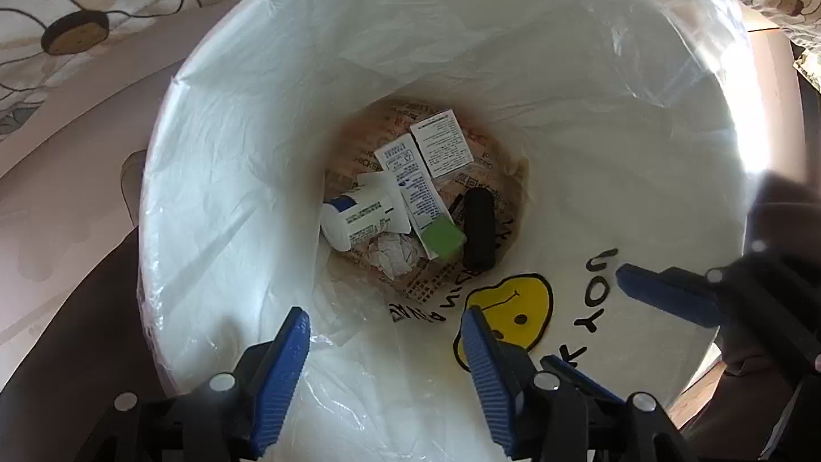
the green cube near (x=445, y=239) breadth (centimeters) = 3.8
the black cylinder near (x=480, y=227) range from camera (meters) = 0.347
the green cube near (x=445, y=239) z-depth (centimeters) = 32.8
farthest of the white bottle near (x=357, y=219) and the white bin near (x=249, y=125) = white bottle
